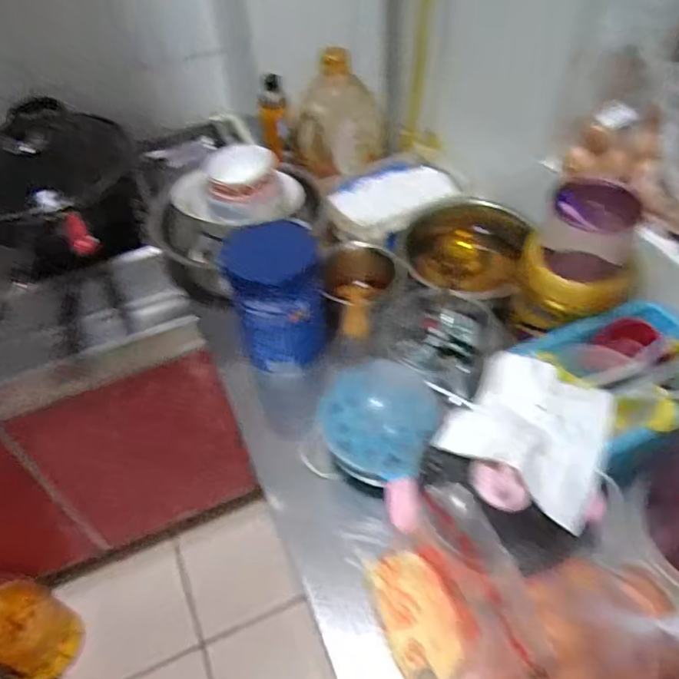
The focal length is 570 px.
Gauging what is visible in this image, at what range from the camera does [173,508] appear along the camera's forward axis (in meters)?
1.384

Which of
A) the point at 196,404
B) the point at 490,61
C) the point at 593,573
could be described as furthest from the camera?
the point at 196,404

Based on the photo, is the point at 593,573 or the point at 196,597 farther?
the point at 196,597

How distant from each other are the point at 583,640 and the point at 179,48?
1.190m

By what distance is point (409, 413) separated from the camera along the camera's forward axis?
0.717 metres

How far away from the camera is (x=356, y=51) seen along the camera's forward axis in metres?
0.962

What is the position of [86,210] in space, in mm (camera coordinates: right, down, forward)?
(-448, -229, 1014)

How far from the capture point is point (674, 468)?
2.065 ft

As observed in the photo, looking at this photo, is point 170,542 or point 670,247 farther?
point 170,542

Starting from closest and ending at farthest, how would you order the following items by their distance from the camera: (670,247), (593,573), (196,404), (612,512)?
1. (593,573)
2. (612,512)
3. (670,247)
4. (196,404)

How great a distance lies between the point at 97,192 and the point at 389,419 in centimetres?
69.0

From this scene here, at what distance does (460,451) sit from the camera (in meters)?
0.597

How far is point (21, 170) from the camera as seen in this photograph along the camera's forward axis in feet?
3.213

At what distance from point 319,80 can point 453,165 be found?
0.935 ft

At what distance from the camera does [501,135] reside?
96.3cm

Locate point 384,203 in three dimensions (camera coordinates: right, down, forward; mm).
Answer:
(76, -231, 970)

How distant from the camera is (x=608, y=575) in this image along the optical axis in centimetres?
54.8

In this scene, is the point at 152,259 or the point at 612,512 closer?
the point at 612,512

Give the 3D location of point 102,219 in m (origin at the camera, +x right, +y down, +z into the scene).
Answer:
(-0.430, -0.218, 1.040)

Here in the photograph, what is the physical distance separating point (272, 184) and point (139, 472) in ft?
2.548

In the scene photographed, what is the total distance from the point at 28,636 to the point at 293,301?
100.1 cm

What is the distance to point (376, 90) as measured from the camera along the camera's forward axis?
998 millimetres

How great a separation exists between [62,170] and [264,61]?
1.343ft
